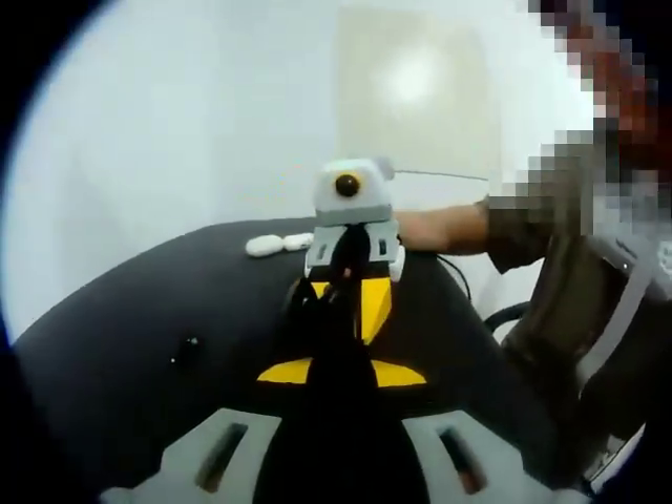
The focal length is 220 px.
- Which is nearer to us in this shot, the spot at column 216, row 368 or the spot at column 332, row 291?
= spot at column 216, row 368
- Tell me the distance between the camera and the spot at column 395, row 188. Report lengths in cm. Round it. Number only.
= 68
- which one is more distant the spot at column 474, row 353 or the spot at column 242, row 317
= spot at column 242, row 317
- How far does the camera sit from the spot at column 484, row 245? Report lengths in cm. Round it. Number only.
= 29
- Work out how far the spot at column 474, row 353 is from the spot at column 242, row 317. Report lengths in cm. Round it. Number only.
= 19
